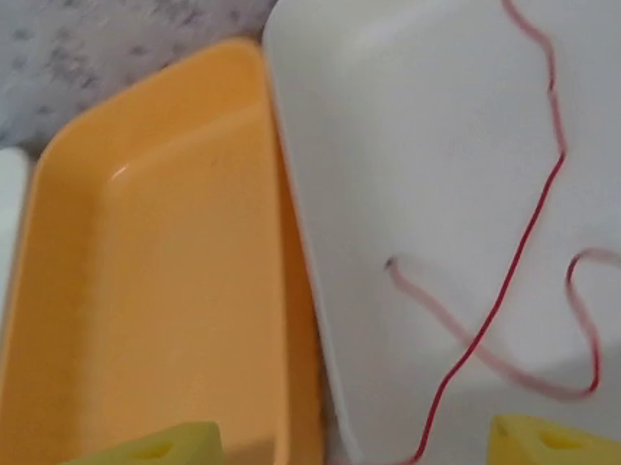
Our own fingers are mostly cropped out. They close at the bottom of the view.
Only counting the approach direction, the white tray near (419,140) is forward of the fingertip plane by 12.5 in.
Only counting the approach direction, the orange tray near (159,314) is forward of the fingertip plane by 12.3 in.
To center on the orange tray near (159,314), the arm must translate left.
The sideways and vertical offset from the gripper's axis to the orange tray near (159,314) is 6.0 in left and 7.1 in down.
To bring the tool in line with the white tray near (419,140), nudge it right.
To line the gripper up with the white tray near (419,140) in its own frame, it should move 2.0 in right and 1.6 in down.
